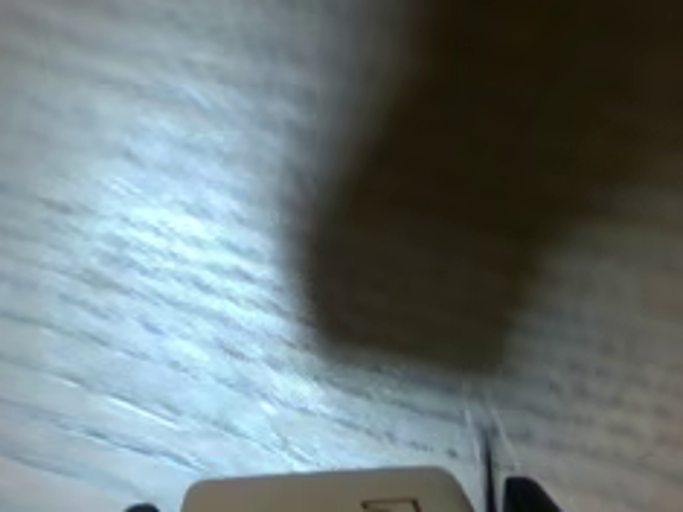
Q: How far is the spot at pixel x=536, y=455 from where the picture was taken?
A: 5.1 inches
Q: Depth estimate for the spot at pixel x=222, y=286, please.
A: 4.8 inches
Q: Find the distance between the spot at pixel x=402, y=263 and the camera.
A: 4.6 inches
Q: Find out if the spot at pixel x=303, y=379 is farther than 2 inches from the camera
A: Yes
